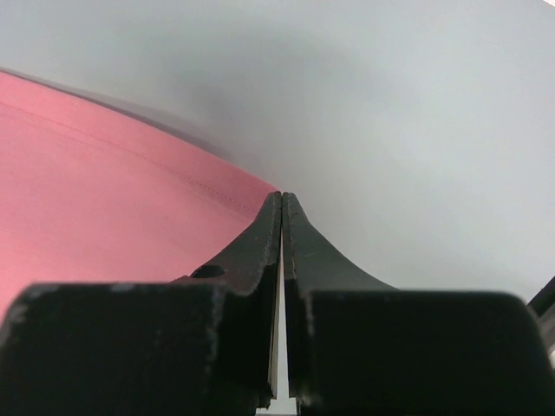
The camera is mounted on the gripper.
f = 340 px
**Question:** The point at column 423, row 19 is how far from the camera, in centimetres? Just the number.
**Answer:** 16.2

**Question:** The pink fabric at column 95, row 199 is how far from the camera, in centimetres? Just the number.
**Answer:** 20.6

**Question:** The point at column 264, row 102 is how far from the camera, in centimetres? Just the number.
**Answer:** 17.7

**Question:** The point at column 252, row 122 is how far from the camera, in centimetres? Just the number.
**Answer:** 18.0

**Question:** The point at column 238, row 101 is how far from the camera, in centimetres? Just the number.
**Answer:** 17.9

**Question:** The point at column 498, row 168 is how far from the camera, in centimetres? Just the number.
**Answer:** 17.2

